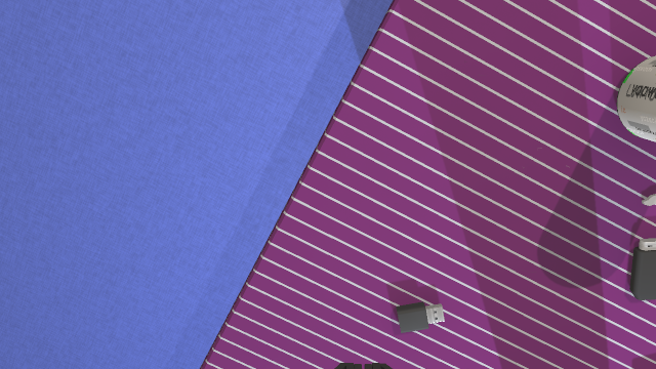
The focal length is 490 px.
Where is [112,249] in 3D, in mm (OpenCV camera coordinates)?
(-537, 162, 1208)

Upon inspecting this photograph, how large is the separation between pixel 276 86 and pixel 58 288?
0.767 m

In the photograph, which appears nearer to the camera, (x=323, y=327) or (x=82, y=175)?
(x=323, y=327)

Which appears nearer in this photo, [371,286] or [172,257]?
[371,286]

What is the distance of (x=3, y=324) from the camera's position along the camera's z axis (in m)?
1.277

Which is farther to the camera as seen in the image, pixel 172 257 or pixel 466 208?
pixel 172 257

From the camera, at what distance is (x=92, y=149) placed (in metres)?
1.138

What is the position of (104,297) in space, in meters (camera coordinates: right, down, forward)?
(-0.575, 0.291, 1.246)

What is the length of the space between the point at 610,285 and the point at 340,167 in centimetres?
21.1

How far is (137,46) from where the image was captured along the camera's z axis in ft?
3.512

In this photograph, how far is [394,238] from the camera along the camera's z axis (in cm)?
34.2

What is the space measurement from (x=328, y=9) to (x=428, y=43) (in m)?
0.788

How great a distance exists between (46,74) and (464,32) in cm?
108.0

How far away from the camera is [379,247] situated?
0.344m

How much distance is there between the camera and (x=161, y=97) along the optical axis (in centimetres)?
110.0

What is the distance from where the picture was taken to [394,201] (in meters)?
0.334

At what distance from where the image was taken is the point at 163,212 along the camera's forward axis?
117.7cm
